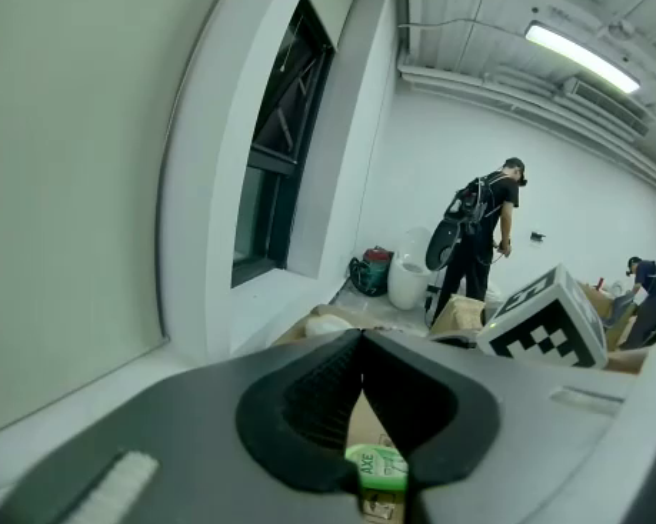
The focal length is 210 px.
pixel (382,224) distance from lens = 260.9 cm
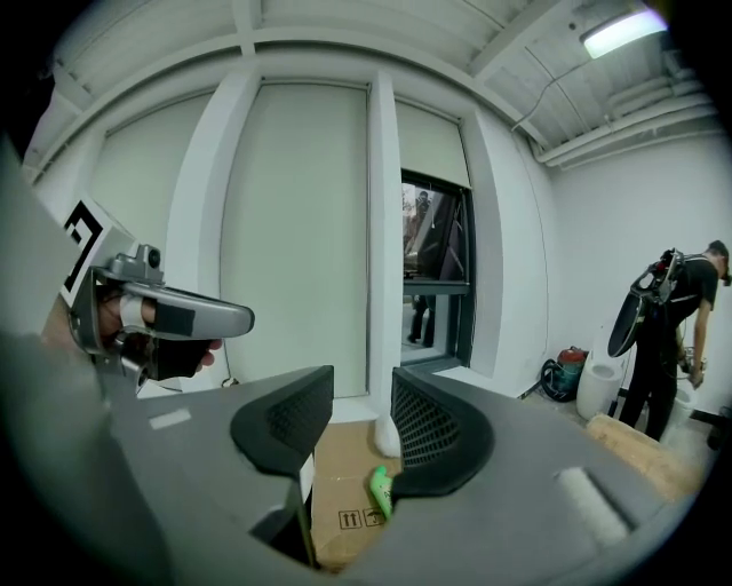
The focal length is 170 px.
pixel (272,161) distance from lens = 78.5 cm
